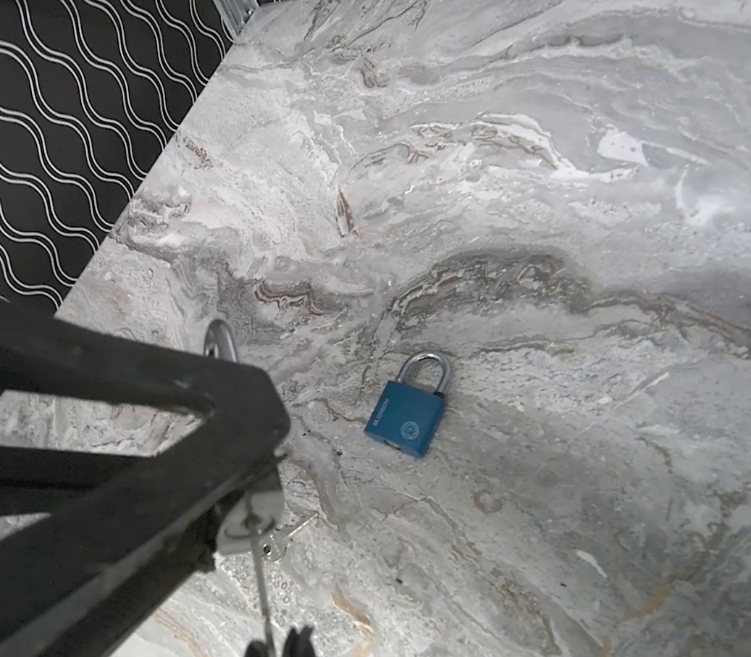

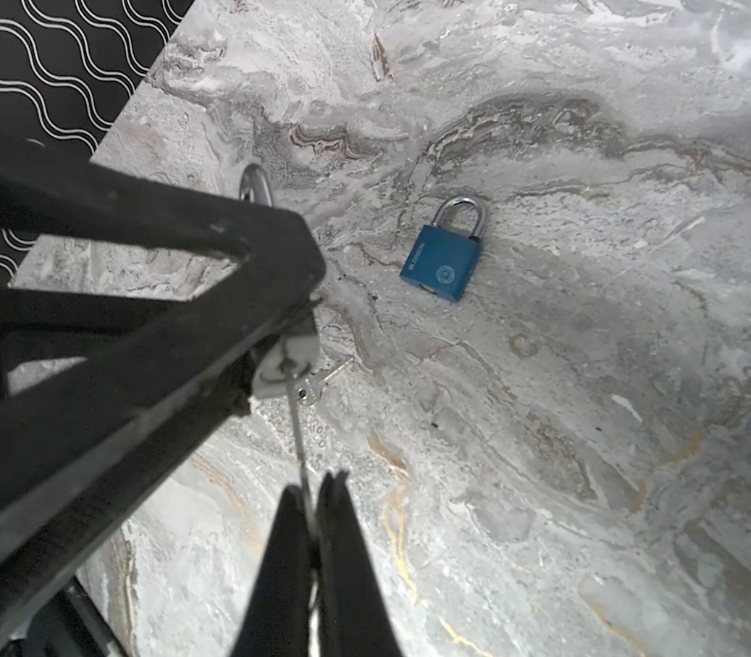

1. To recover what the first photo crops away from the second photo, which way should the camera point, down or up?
Down.
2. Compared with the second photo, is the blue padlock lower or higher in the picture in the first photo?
Lower.
